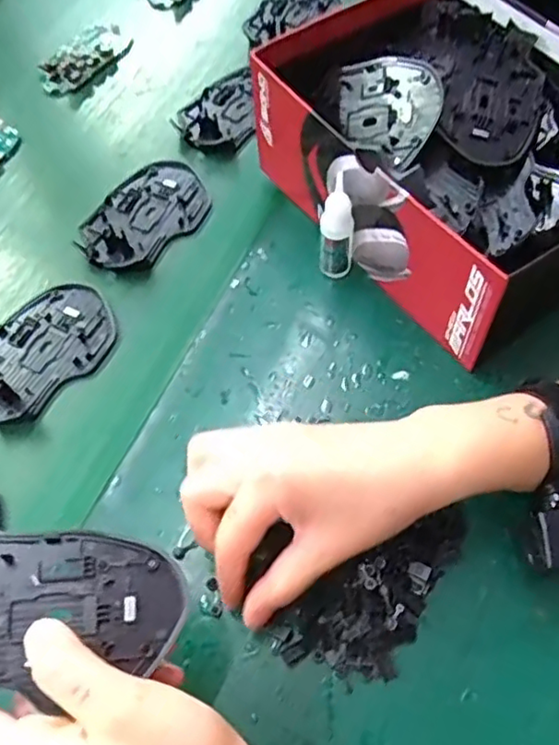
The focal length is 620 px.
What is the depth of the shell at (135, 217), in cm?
46.2
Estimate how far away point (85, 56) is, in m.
0.539
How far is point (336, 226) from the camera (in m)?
0.398
